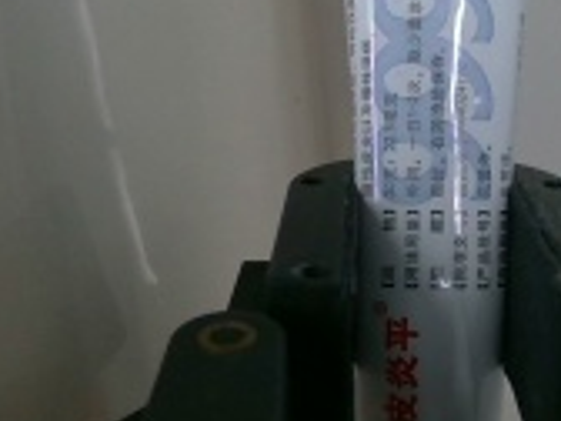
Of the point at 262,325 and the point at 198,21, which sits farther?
the point at 198,21

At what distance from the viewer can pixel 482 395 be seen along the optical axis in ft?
0.306

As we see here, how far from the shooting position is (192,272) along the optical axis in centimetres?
18.9

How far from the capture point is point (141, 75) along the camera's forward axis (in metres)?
0.181

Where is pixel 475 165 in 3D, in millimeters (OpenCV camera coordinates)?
(24, -6, 87)

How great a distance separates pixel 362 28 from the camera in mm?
86

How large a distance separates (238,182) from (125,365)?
5.9 cm

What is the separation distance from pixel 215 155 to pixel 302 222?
96 millimetres

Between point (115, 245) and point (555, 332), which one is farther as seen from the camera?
point (115, 245)

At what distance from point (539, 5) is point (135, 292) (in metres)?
0.123

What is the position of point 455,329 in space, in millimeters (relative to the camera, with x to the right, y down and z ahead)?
(22, 15, 91)

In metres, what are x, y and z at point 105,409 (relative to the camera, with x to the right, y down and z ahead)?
(-0.046, 0.053, 0.202)

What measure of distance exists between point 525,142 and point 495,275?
8.5cm

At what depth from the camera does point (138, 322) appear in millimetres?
195

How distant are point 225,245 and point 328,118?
42 millimetres

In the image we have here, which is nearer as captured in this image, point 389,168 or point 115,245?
point 389,168

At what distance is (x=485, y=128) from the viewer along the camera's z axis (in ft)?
0.284

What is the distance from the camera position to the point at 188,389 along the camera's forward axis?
0.066 metres

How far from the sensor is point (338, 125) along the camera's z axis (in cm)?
17.4

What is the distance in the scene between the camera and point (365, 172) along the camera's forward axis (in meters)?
0.091

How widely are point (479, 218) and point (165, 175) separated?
110 mm
